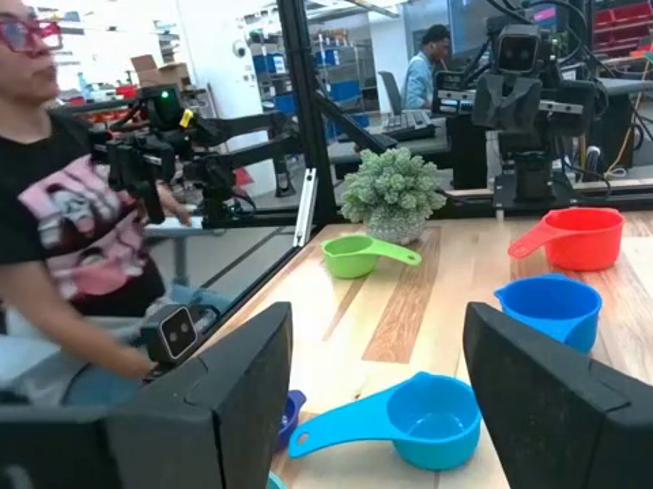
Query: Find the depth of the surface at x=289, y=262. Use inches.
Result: 26.4 inches.
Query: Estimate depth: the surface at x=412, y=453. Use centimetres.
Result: 27.7 centimetres.
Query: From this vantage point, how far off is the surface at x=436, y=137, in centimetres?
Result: 145.3 centimetres.
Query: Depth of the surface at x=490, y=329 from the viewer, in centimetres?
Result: 8.9 centimetres.
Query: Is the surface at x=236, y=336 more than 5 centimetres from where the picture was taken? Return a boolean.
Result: True
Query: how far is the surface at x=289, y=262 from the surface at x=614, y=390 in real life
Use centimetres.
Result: 61.6 centimetres.
